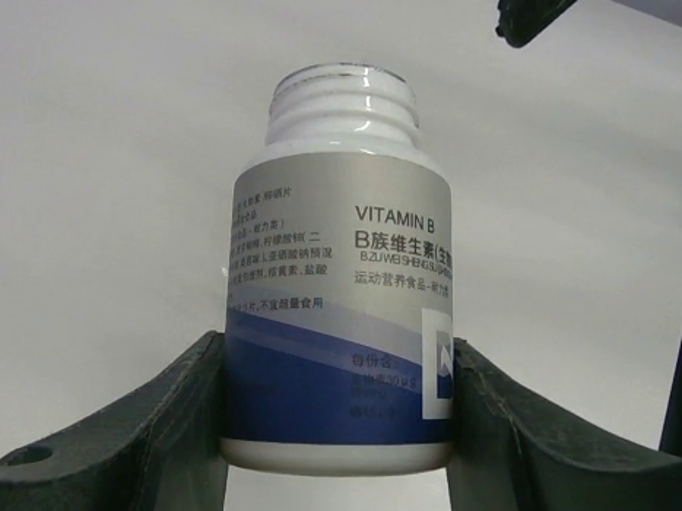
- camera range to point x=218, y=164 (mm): 456
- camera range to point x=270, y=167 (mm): 115
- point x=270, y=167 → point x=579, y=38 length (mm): 595
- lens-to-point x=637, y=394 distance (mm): 375
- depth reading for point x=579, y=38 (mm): 605
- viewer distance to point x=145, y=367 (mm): 355
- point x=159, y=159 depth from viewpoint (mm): 453
